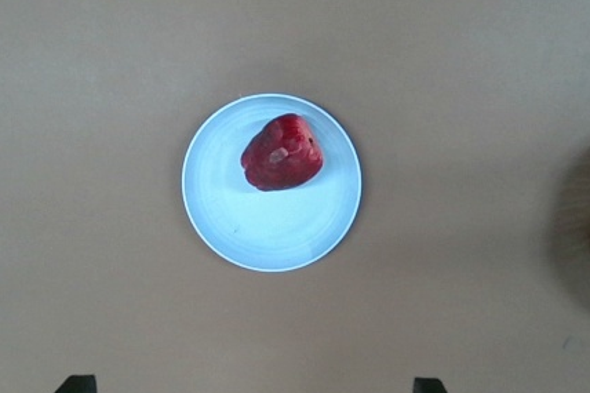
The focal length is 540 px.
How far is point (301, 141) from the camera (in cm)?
53.3
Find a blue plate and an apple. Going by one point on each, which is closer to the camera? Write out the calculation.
Blue plate: pixel (257, 229), depth ~ 61.9 cm
Apple: pixel (281, 153), depth ~ 53.2 cm
Compare the depths: 53.2 < 61.9
Closer: apple
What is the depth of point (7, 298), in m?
0.646
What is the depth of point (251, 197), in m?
0.614
